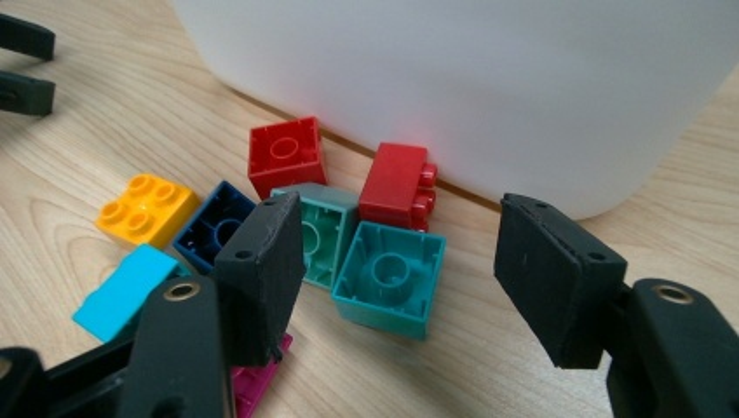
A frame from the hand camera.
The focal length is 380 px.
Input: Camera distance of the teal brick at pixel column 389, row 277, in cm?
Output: 13.5 cm
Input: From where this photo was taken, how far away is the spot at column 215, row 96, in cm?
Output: 23.7 cm
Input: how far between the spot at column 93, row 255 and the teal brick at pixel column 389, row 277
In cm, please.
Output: 14.0 cm
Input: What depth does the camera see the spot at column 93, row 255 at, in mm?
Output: 174 mm
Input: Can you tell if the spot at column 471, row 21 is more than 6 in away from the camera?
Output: Nope
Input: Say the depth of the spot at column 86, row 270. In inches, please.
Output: 6.7 in
